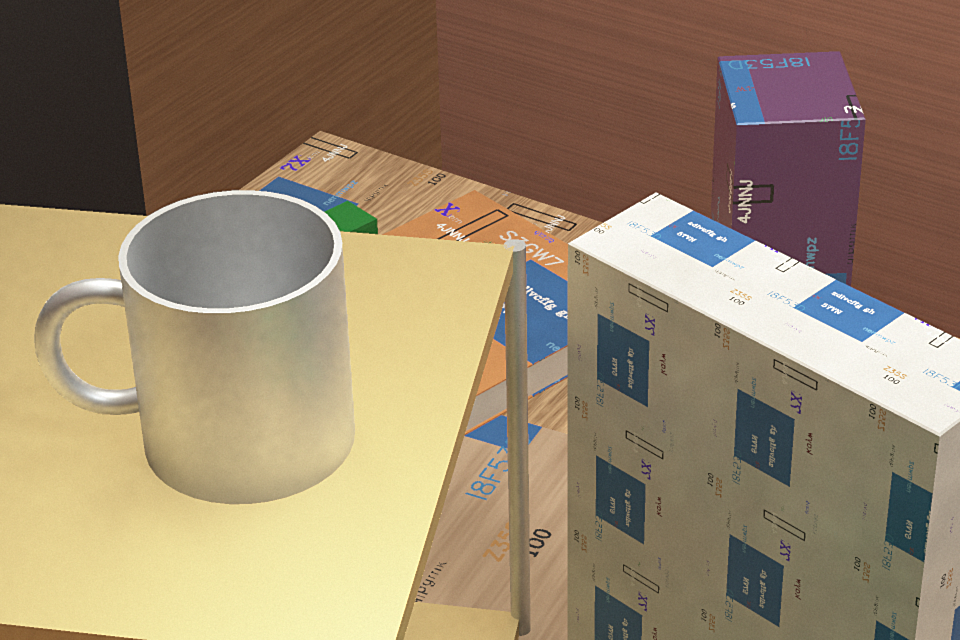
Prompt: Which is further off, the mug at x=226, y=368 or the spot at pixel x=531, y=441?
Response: The spot at pixel x=531, y=441.

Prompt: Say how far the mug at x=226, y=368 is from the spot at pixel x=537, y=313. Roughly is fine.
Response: Approx. 52 centimetres.

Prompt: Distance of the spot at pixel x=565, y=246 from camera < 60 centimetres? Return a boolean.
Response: False

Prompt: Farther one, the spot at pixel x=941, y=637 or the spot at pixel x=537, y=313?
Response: The spot at pixel x=537, y=313.

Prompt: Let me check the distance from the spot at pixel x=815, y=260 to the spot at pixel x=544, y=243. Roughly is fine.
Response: Approx. 23 centimetres.

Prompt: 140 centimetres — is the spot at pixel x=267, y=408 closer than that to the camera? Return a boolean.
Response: True

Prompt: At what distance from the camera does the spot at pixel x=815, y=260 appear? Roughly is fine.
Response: Approx. 121 centimetres.

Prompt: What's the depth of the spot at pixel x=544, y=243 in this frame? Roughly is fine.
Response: Approx. 139 centimetres.

